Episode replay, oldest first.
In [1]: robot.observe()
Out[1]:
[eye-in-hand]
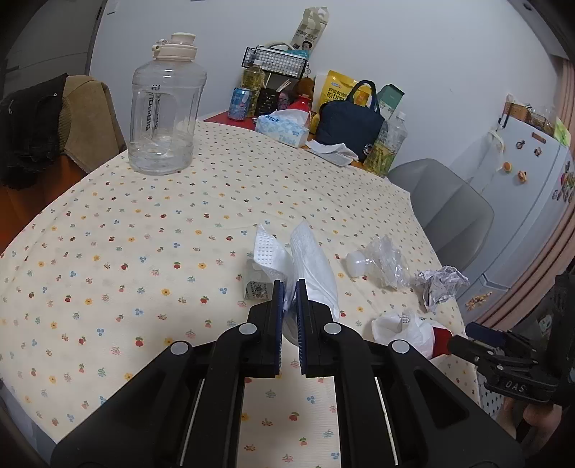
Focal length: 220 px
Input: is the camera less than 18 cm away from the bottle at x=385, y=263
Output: Nope
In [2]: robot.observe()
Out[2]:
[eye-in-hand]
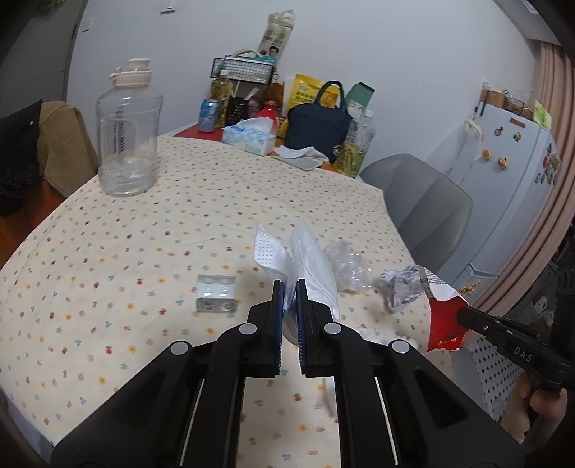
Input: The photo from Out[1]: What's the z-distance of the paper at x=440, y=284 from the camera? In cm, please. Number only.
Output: 24.2
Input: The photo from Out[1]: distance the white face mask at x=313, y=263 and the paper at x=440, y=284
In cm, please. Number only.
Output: 21.3
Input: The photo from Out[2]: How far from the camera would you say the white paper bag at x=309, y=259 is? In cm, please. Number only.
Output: 16.2
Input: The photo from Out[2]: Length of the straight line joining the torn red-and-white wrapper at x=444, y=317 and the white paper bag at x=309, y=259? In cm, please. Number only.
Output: 16.7
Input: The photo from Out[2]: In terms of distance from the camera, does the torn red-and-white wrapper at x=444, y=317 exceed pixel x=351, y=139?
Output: Nope
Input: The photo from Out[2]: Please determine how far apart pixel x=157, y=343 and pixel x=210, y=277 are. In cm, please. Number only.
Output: 8.9
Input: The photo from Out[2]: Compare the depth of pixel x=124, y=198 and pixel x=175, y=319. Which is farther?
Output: pixel x=124, y=198
